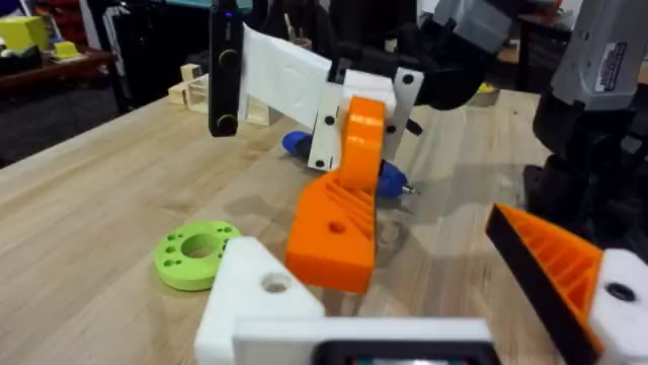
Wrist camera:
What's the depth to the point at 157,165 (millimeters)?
In this image, the depth of the point at 157,165 is roughly 545 millimeters.
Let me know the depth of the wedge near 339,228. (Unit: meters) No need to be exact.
The wedge near 339,228 has a depth from the camera of 0.16 meters.
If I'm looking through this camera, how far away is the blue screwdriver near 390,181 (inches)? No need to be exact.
Measured from the camera, the blue screwdriver near 390,181 is 18 inches away.
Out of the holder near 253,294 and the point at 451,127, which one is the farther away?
Of the holder near 253,294 and the point at 451,127, the one with the larger depth is the point at 451,127.
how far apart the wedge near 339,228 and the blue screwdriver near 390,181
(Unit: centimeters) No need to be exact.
Measured point to point, the wedge near 339,228 and the blue screwdriver near 390,181 are 31 centimeters apart.
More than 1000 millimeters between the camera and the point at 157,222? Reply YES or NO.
NO
